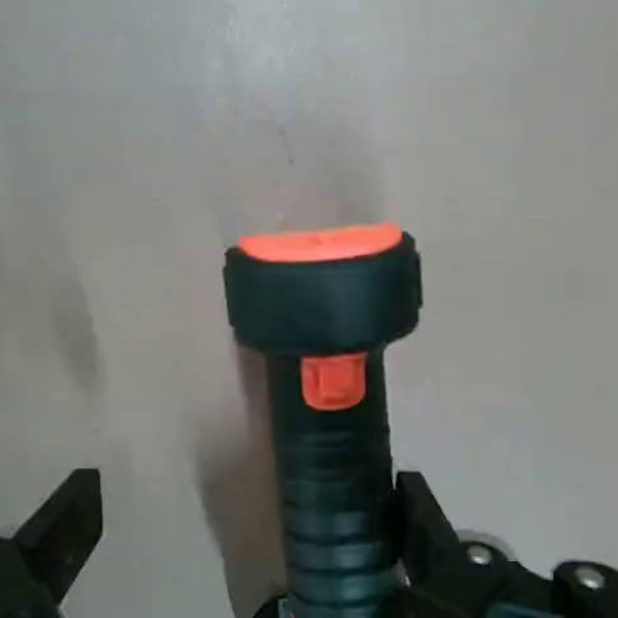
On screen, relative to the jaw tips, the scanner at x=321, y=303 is higher.
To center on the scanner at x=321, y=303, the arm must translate right.
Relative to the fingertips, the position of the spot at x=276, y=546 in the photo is lower.
